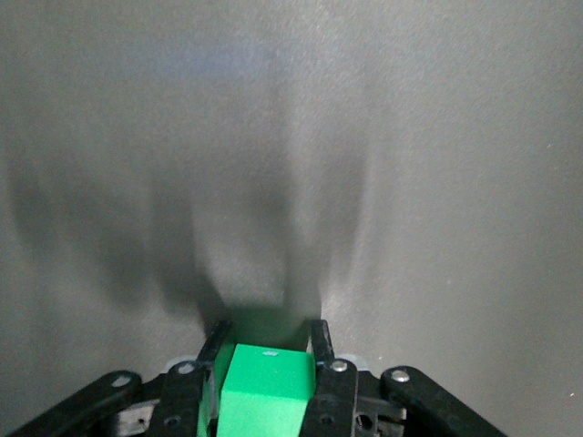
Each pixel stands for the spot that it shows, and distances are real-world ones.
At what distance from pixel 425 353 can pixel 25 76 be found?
0.660 ft

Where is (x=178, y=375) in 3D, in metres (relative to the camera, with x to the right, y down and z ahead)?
(-0.038, 0.050, 0.114)

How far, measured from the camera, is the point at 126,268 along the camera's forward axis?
0.144 m

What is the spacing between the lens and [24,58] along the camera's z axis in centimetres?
11.9

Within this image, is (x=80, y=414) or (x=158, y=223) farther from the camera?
(x=158, y=223)

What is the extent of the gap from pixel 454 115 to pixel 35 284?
0.597 feet

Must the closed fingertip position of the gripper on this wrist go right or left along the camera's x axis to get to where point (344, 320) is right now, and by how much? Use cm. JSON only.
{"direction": "right", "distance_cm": 3.3}

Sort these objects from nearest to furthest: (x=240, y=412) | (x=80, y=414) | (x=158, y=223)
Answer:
1. (x=80, y=414)
2. (x=240, y=412)
3. (x=158, y=223)

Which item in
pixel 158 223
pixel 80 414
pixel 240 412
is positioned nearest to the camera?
pixel 80 414

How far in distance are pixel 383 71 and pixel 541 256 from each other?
11.5 centimetres

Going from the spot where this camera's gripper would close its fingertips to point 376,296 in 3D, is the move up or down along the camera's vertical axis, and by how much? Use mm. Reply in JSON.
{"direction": "up", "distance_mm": 29}

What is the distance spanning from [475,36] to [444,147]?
43 millimetres

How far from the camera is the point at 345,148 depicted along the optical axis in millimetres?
141

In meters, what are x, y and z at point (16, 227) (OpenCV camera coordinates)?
(-0.106, 0.002, 0.134)

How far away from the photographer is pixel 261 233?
146 millimetres

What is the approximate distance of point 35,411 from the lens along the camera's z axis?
0.518 ft

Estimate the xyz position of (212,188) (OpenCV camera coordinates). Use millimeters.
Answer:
(-32, -14, 139)

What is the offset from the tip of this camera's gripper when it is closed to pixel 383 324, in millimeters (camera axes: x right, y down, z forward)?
(52, -14, 1)

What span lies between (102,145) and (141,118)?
18 mm

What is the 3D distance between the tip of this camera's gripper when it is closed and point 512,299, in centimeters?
11.9

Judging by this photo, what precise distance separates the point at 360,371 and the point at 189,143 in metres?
0.104

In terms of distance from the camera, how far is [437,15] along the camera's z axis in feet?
0.430

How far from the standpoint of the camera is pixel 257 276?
0.496 feet

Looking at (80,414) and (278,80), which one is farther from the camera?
(278,80)

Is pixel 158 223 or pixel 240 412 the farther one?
pixel 158 223

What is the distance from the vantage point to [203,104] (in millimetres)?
130

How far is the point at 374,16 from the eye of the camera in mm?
129
